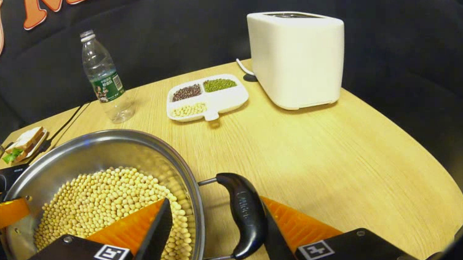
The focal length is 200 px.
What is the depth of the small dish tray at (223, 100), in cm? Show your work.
Actual size ≈ 16.3 cm
Edges: (166, 108), (245, 90)
Size in pixels = √((245 − 166)² + (108 − 90)²) = 81 px
Depth = focal length × actual size ÷ size in pixels = 200 × 16.3 ÷ 81 = 40.2 cm
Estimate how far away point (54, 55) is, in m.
0.526
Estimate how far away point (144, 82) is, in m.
0.674
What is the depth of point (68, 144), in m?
0.225
